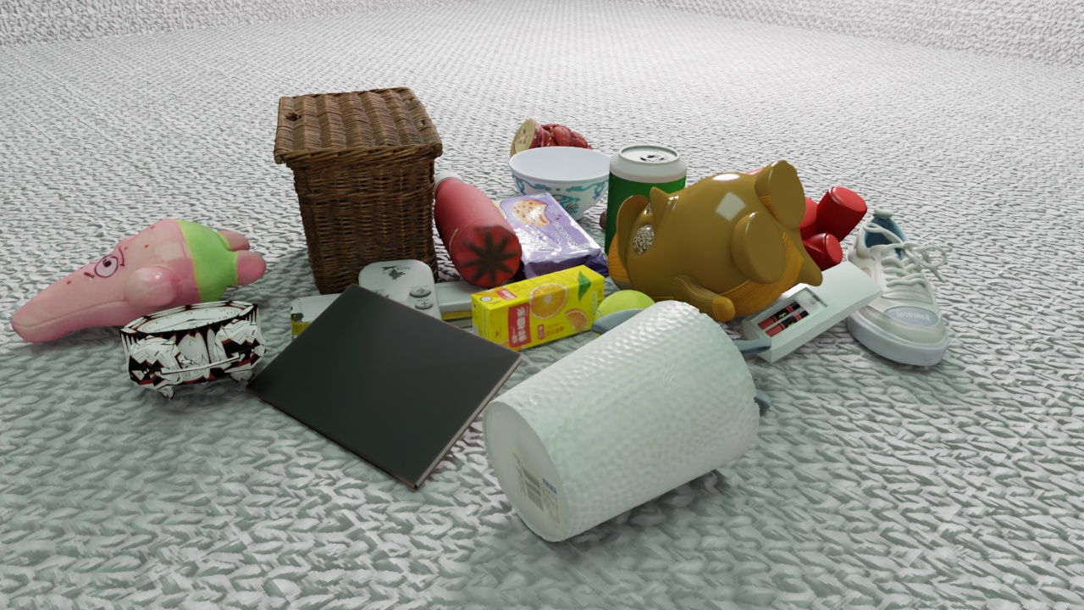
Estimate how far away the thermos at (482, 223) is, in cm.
89.4
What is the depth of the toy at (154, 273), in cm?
78.8
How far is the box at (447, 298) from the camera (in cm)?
80.0
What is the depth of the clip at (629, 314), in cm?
69.4
